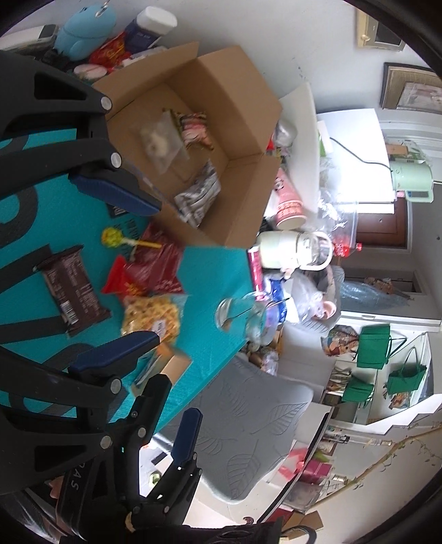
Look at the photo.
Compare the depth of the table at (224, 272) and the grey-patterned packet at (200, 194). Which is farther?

The table

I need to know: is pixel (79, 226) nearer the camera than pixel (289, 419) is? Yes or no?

Yes

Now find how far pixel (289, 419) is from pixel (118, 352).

Approx. 638 mm

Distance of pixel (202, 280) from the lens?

Approx. 386 mm

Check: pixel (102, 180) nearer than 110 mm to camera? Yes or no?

Yes

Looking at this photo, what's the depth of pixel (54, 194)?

Approx. 184 mm

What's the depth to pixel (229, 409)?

Approx. 503 mm

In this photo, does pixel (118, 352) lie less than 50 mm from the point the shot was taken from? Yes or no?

No

